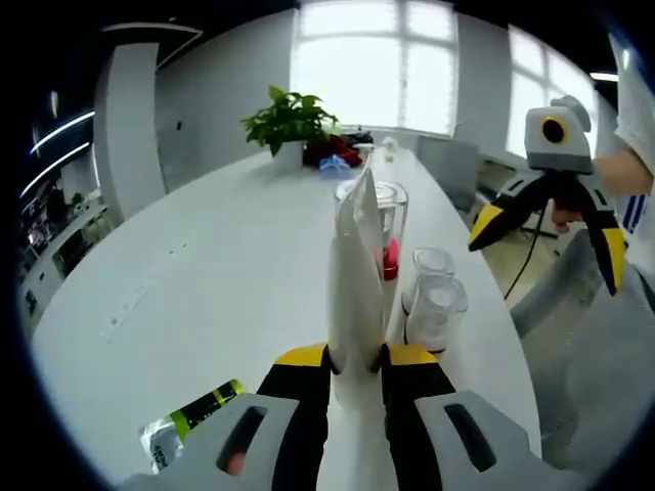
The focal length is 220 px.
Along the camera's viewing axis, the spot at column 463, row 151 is 1167 millimetres out.
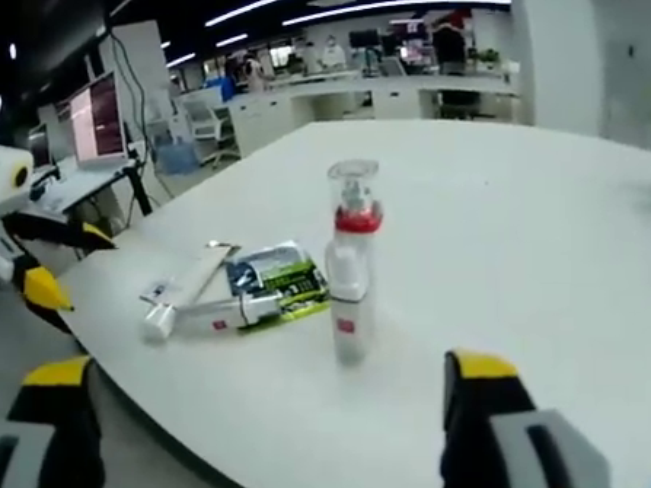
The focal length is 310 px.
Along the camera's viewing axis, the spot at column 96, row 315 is 353 millimetres out.
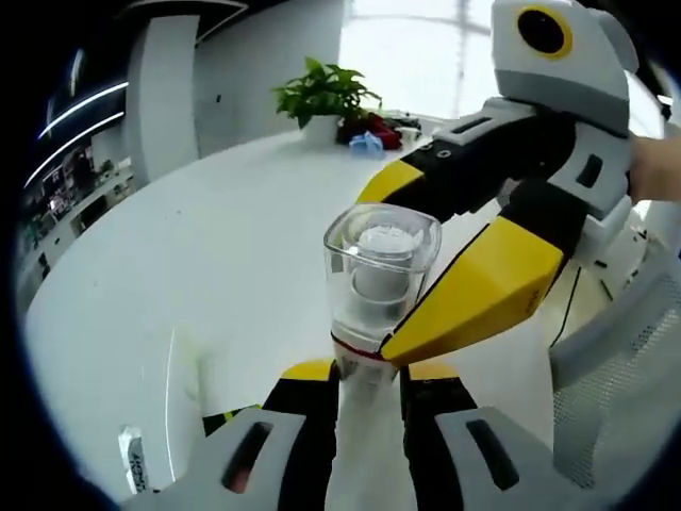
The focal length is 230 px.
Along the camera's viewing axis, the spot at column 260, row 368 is 141 millimetres out.
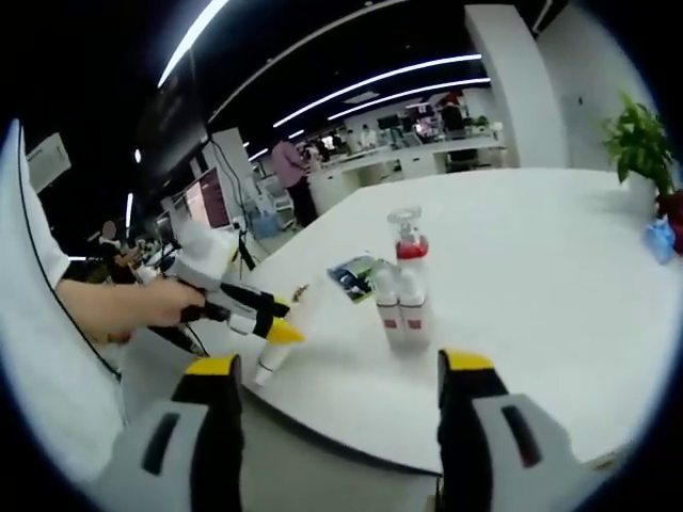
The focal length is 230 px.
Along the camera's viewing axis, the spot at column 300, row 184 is 3038 millimetres out.
